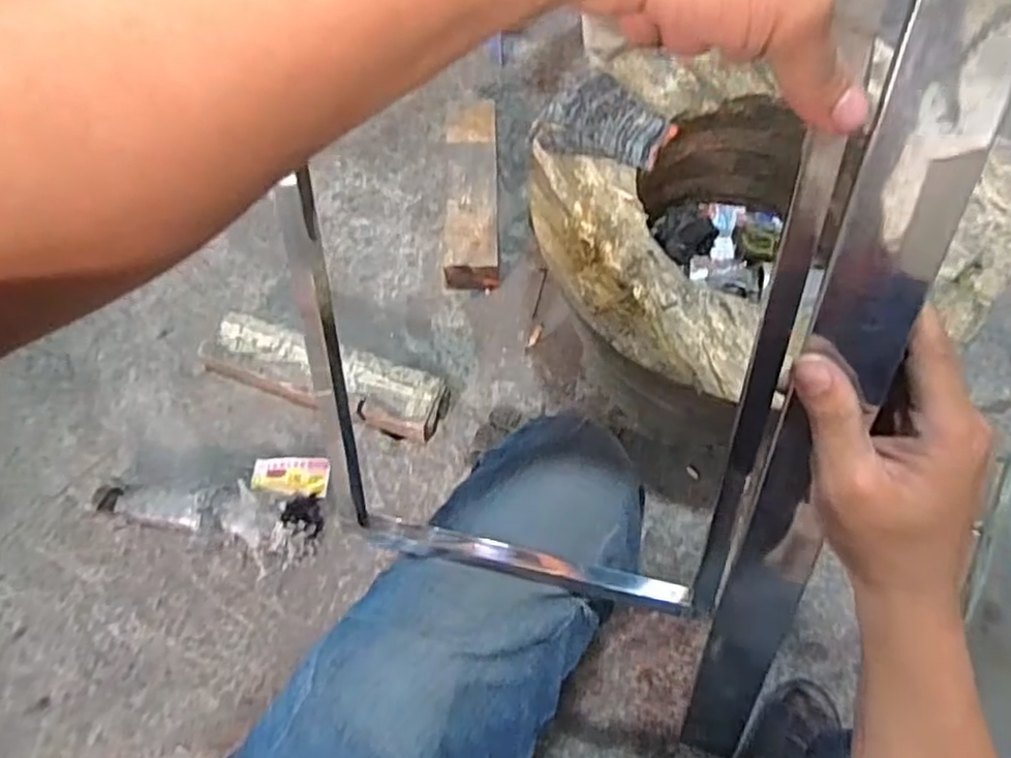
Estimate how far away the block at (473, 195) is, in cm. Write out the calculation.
Opposite edges: (467, 102), (472, 292)
True size ≈ 33.7 cm
Size in pixels = √((472 - 467)² + (292 - 102)²) = 190 px
Focal length ≈ 680 px
Depth = focal length · true size / size in pixels = 680 · 33.7 / 190 = 120.6 cm
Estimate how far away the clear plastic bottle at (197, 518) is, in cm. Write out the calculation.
Opposite edges: (100, 486), (316, 546)
True size ≈ 32.6 cm
Size in pixels = √((316 - 100)² + (546 - 486)²) = 224 px
Depth = focal length · true size / size in pixels = 680 · 32.6 / 224 = 99.0 cm
